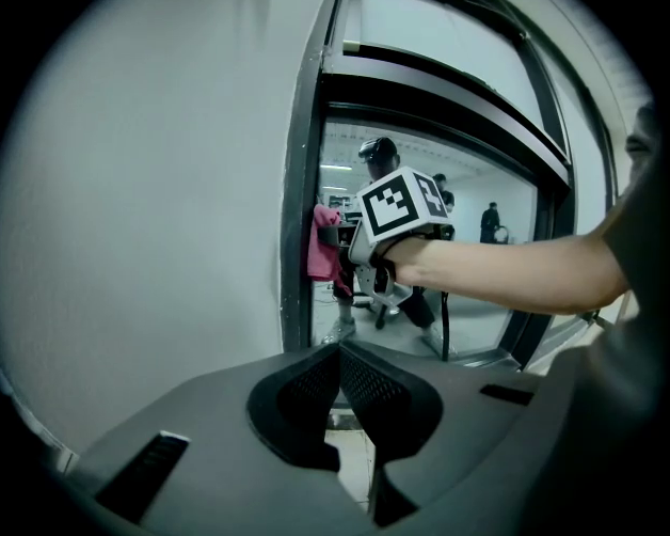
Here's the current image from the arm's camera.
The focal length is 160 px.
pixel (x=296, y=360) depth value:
7.7 cm
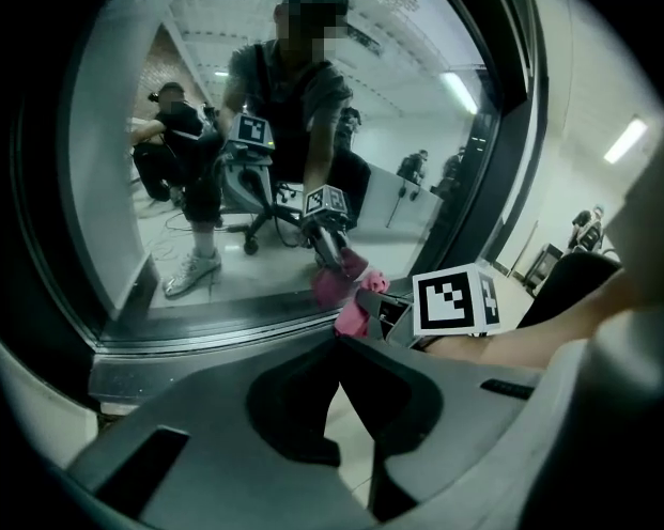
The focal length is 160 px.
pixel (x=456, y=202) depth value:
42.2 cm
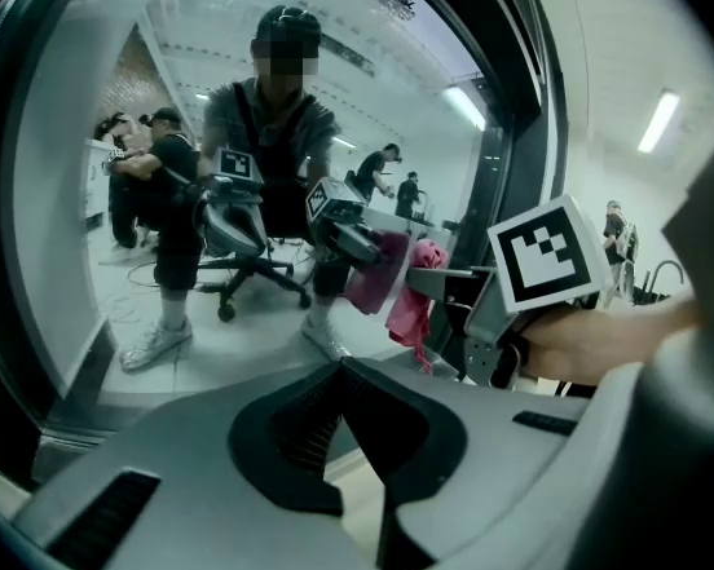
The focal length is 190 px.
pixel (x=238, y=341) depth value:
60.4 cm
